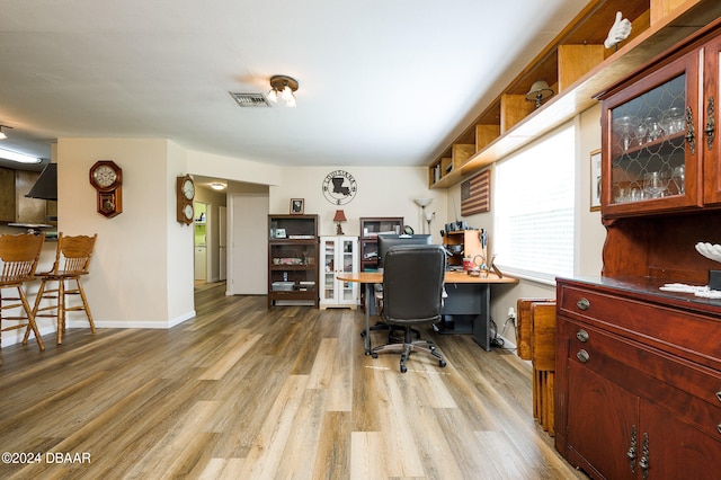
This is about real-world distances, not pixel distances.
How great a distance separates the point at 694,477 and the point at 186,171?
5073mm

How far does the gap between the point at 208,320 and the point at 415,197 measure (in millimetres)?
3692

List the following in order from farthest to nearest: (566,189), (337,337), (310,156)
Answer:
(310,156), (337,337), (566,189)

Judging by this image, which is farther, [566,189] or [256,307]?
[256,307]

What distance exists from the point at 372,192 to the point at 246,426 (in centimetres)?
402

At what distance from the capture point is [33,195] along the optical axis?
12.7 ft

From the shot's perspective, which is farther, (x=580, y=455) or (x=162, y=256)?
(x=162, y=256)

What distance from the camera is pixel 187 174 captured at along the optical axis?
13.7ft

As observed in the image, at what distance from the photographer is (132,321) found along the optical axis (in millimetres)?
3748

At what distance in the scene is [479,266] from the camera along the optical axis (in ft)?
11.1

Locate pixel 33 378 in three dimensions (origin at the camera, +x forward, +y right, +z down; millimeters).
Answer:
(2326, -2572, 1084)

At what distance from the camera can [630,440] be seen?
1.11 m

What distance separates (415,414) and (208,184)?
20.0ft

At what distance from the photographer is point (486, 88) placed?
247 centimetres

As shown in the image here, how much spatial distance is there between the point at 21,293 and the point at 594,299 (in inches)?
183

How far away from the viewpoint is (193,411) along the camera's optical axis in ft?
6.14

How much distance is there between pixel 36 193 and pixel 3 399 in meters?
3.12

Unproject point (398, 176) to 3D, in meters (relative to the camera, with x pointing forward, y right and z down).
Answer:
(5.16, 0.66, -1.11)

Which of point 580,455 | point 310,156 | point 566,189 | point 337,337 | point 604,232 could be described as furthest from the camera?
point 310,156

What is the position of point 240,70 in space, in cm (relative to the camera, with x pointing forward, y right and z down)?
(221, -90, -127)

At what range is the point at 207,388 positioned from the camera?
217cm

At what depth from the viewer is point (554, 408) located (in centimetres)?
156
